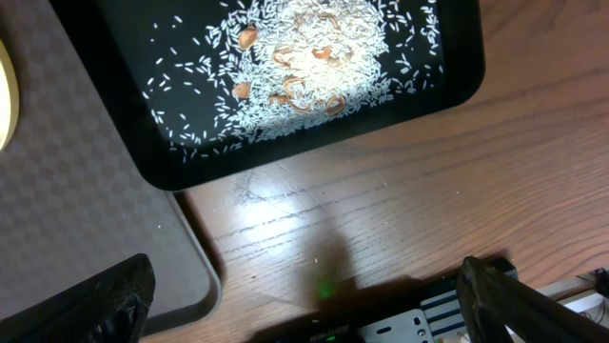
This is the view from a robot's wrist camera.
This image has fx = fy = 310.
fingertips to the black tray at (174, 175) ... 20.6 cm
